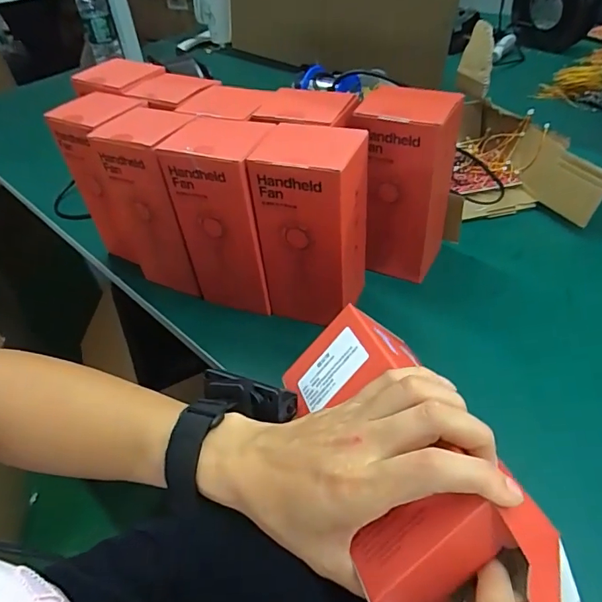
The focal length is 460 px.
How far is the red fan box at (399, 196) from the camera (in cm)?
49.0
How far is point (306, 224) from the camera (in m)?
0.409
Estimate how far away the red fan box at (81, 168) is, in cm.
54.7
